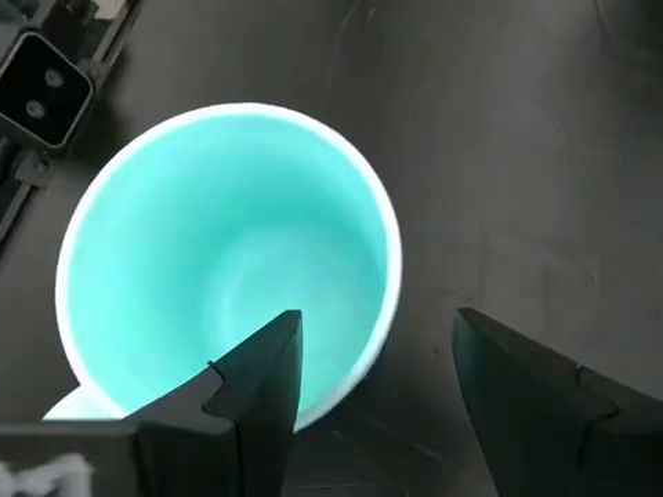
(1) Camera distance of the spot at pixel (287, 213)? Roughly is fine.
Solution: 0.17 meters
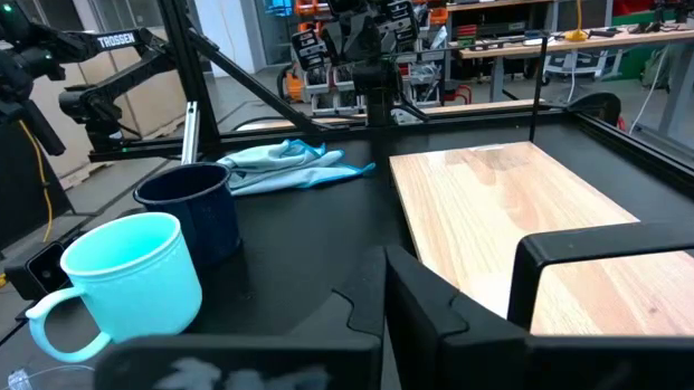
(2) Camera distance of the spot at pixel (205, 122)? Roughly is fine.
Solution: 0.75 meters
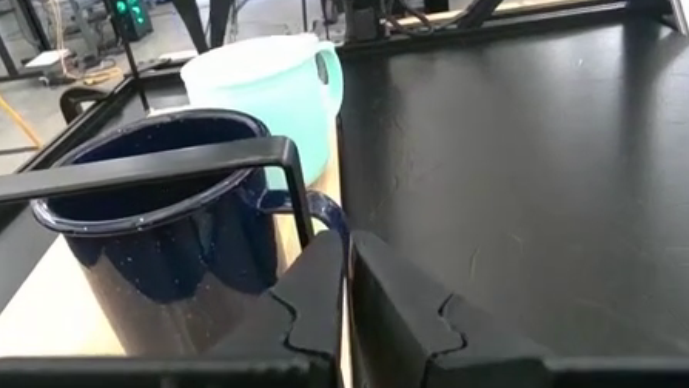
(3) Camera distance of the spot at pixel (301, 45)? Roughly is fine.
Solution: 0.33 meters
